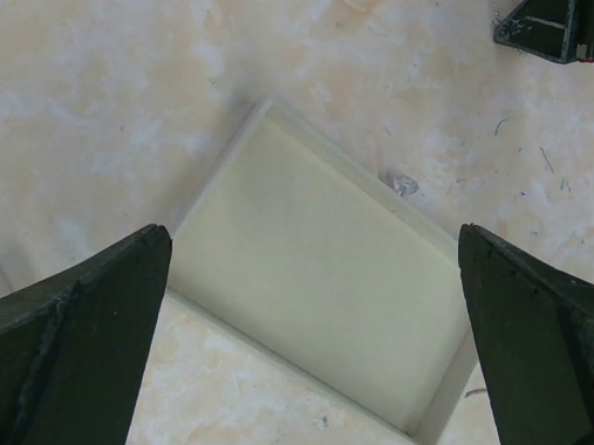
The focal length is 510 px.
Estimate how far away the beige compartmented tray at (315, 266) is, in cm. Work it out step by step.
Actual span: about 13.4 cm
Opposite edges: (288, 366), (396, 194)
Span in pixels = sqrt((396 - 288)^2 + (366 - 194)^2) = 203 px
Distance = focal length * actual span / span in pixels = 510 * 13.4 / 203 = 33.7 cm
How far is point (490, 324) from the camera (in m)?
0.122
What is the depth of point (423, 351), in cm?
36.4
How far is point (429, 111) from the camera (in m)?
0.382
